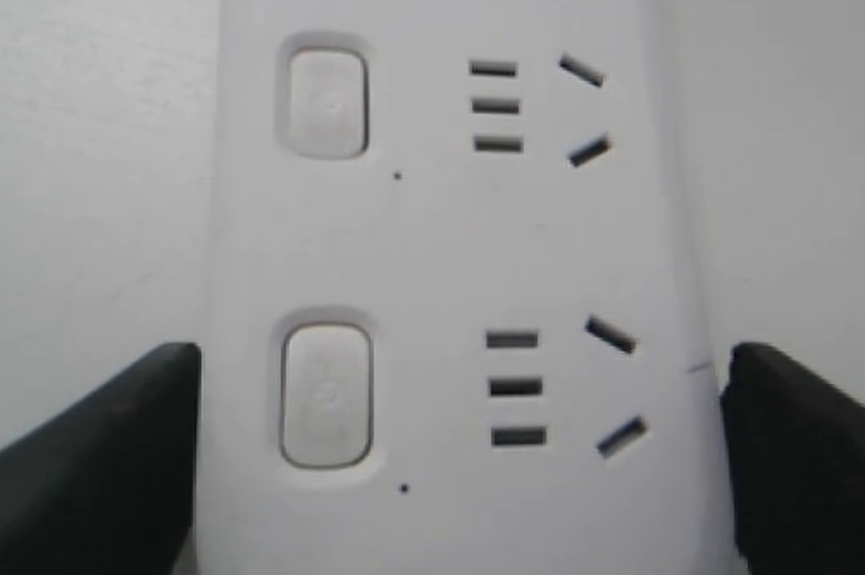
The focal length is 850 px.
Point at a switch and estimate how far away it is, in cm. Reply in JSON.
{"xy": [328, 358], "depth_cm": 10.8}
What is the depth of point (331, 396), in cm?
10.6
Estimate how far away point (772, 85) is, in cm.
16.8
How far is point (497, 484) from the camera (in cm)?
10.6
